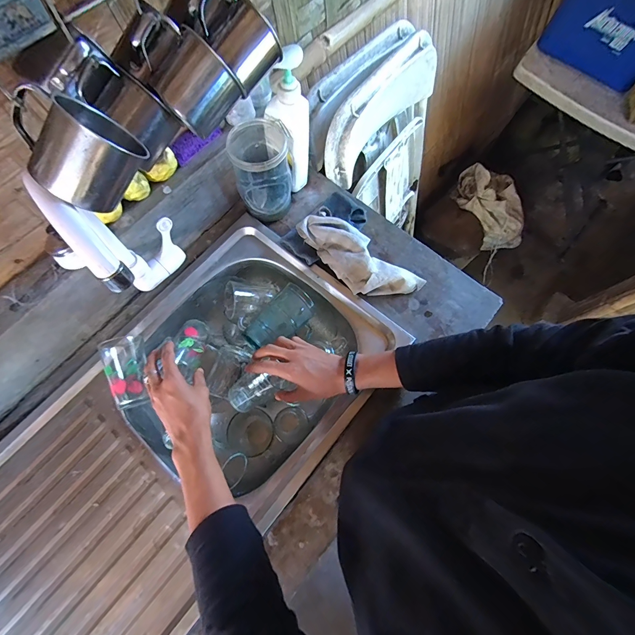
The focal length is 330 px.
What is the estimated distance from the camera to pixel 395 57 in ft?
2.242

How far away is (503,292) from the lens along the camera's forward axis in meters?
1.616

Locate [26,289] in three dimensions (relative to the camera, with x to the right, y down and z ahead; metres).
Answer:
(-0.432, -0.043, 0.487)

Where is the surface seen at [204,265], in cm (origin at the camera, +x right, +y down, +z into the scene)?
(-21.3, -9.9, 61.8)

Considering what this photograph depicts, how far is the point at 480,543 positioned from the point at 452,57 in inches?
54.56

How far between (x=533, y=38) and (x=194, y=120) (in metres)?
1.887

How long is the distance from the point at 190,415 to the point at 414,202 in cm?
100.0

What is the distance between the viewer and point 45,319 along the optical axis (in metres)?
0.502

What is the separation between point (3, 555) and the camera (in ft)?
1.577

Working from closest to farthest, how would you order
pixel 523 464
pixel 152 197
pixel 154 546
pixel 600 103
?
pixel 523 464
pixel 154 546
pixel 152 197
pixel 600 103

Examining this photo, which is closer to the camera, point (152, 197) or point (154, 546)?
point (154, 546)

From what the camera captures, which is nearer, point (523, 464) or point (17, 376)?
point (523, 464)

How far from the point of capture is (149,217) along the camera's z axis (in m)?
0.533

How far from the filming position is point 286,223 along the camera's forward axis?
2.136 feet

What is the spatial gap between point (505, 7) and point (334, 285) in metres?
1.376

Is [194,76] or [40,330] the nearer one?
[194,76]

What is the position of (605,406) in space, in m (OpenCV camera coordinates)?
(0.166, 0.051, 0.192)

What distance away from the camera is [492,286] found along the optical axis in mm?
1623

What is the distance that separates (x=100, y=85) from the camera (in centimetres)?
27.7

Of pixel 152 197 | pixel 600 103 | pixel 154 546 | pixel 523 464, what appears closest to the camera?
pixel 523 464

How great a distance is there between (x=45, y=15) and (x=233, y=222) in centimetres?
41.4

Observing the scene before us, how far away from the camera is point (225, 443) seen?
565 millimetres

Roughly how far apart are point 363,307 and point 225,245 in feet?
0.938
